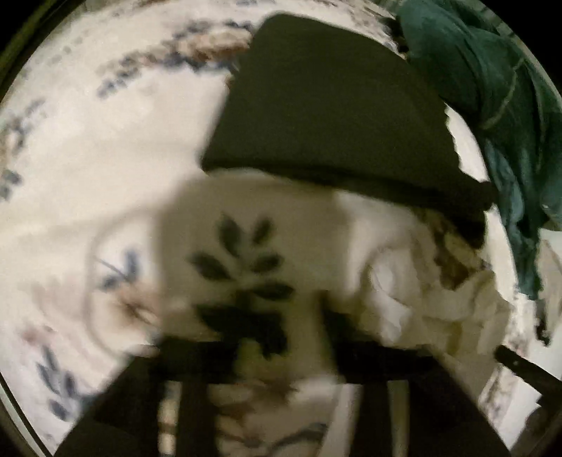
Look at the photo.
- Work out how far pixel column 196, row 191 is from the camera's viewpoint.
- 11.6 cm.
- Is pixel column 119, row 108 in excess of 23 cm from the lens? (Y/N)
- N.
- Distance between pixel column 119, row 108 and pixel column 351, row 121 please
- 17.8 cm.
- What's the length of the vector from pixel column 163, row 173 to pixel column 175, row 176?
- 0.9 cm.
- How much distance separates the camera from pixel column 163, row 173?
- 11.2 cm.
